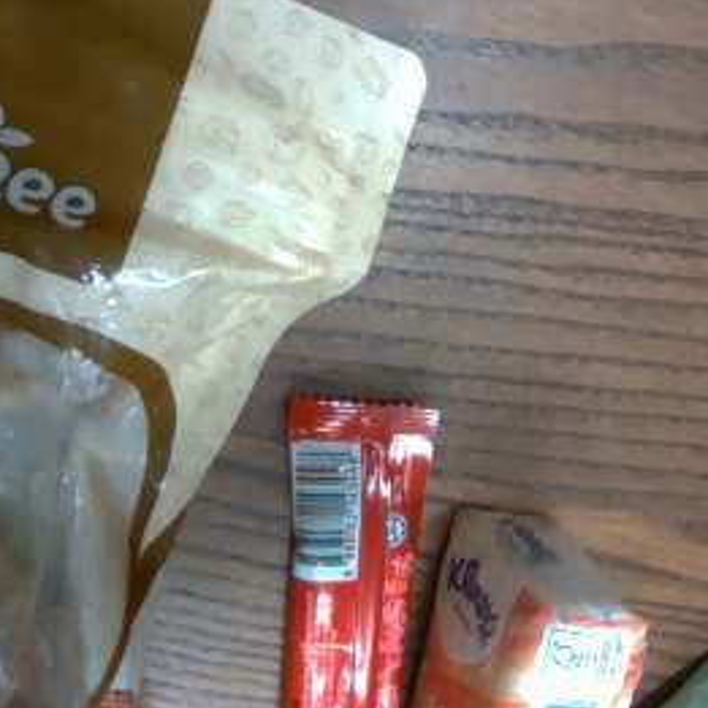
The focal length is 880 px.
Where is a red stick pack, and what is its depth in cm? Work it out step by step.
Location: (356, 440)
Opposite edges: (287, 639), (403, 649)
Size in pixels = √((403 − 287)² + (649 − 639)²) = 116 px
True size ≈ 2.8 cm
Distance = focal length × true size / size in pixels = 880 × 2.8 / 116 = 21.2 cm
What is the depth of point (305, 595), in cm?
20.3
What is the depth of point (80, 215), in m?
0.15
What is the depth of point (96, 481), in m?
0.18
